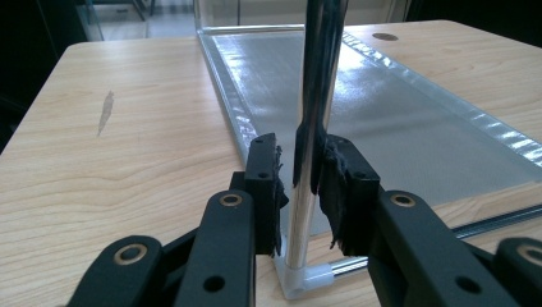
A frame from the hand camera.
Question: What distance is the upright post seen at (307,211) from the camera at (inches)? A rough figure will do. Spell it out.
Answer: Four inches

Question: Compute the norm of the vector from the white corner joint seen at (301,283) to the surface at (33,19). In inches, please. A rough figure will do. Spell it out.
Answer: Fifty-six inches

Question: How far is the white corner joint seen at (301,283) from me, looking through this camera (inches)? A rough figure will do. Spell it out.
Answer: Five inches

